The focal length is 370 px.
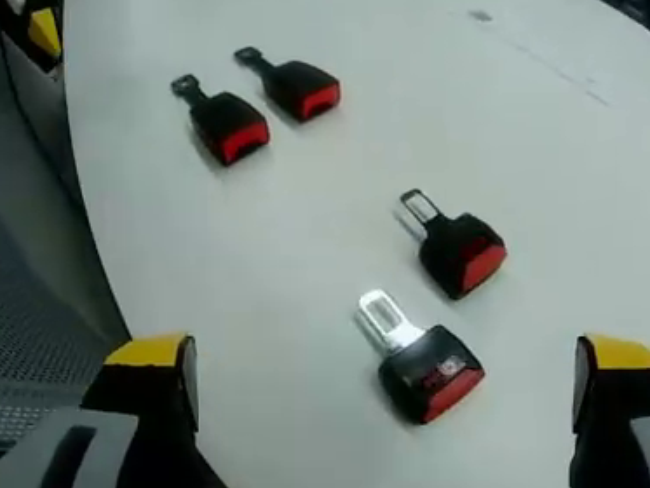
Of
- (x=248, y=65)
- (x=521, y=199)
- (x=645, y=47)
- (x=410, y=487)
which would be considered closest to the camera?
(x=410, y=487)

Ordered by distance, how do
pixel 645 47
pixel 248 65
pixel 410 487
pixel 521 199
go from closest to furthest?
pixel 410 487 → pixel 521 199 → pixel 248 65 → pixel 645 47

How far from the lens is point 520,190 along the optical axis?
30.5 centimetres

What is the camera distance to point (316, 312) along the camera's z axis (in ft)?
0.793

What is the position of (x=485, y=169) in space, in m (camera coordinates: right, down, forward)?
(0.148, -0.066, 0.314)

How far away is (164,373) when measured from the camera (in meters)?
0.074

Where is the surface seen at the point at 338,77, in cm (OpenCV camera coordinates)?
(1.2, -18.0, 37.2)

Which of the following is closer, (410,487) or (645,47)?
(410,487)

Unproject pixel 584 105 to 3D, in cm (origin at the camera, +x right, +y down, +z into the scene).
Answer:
(36.2, -18.4, 39.8)

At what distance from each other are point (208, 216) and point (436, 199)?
0.601 feet

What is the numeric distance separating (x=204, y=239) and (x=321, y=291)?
0.094 m

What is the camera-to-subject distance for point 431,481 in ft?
0.613

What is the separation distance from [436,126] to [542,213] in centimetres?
13.6

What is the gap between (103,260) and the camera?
247 mm

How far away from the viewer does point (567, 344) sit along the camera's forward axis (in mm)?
232

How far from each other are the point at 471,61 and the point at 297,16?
24.8 cm

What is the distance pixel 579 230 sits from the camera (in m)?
0.285

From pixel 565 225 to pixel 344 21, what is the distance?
38.3 centimetres

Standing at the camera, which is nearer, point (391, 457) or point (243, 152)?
point (391, 457)

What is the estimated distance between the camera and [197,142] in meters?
0.313

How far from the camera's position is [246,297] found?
244 mm

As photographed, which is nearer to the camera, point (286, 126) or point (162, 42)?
point (286, 126)

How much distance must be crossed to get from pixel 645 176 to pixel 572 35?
0.396m
